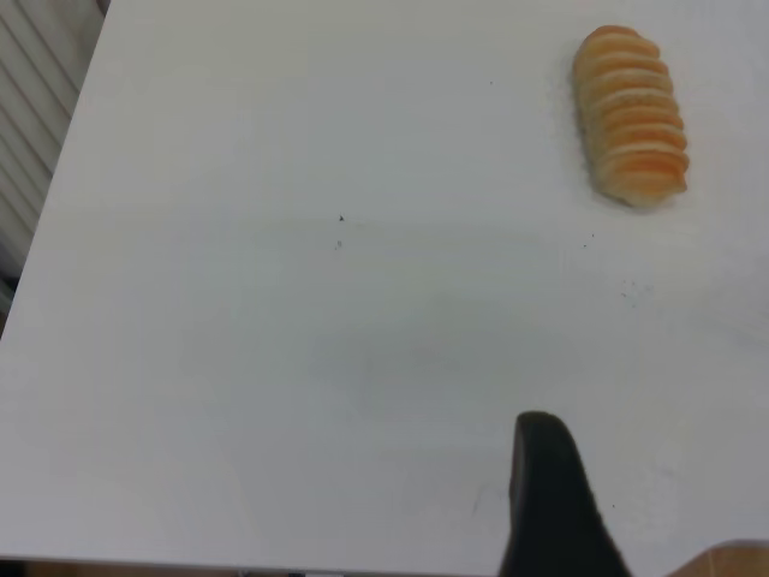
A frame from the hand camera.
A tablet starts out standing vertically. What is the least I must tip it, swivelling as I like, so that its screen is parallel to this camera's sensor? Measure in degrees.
61°
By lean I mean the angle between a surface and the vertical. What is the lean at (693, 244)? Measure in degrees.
90°
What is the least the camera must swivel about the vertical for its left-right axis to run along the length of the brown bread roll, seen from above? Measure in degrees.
88°
